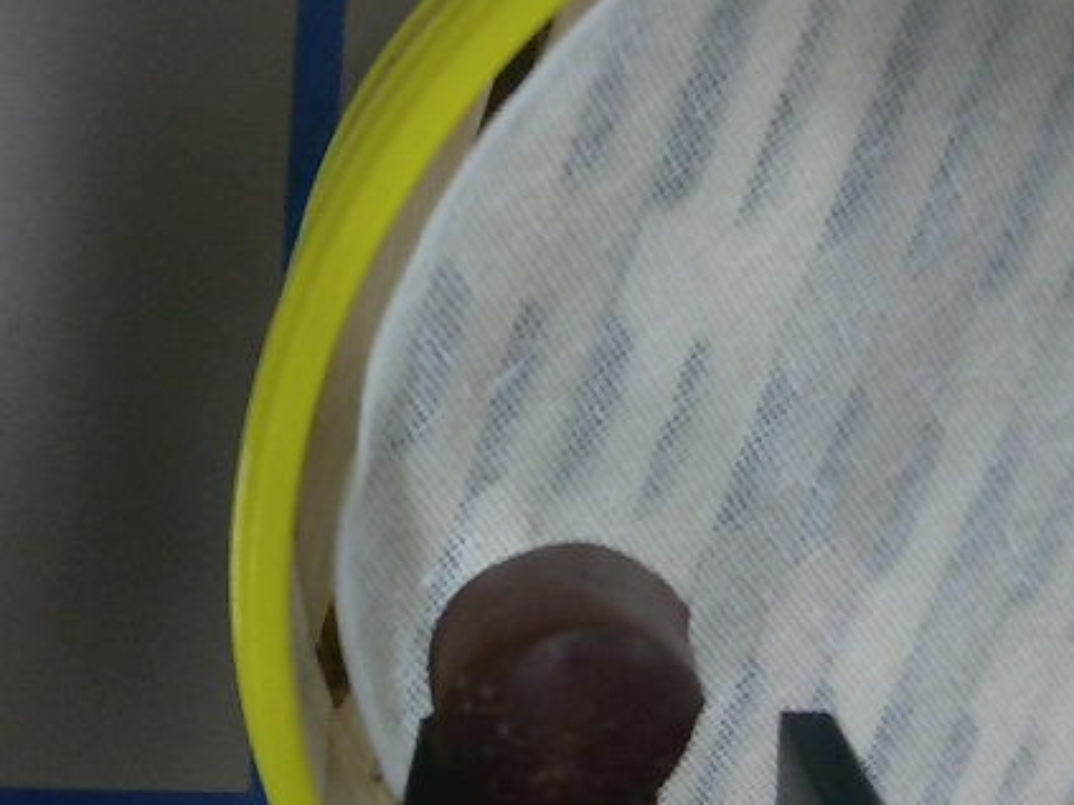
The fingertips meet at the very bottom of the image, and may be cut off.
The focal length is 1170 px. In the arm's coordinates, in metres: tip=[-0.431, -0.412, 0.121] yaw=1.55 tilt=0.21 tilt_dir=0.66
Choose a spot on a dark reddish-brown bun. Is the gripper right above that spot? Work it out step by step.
Dark reddish-brown bun: pixel (567, 697)
Where the gripper would land: (625, 783)
Offset right in the picture ≈ -0.009 m
Offset up in the picture ≈ 0.020 m
Picture right, in the arm's axes = (cos(yaw), sin(yaw)) = (cos(1.55), sin(1.55)) = (0.021, 1.000)
Picture up, in the arm's axes = (-sin(yaw), cos(yaw)) = (-1.000, 0.021)
Move = offset right · picture right + offset up · picture up = -0.009 · (0.021, 1.000) + 0.020 · (-1.000, 0.021) = (-0.020, -0.009) m
Target = tip + move = (-0.431, -0.412) + (-0.020, -0.009) = (-0.451, -0.421) m
Length of the move = √((-0.020)² + (-0.009)²) = 0.022 m
Lined up (within 0.02 m)? 0.022 ≥ 0.02, so no
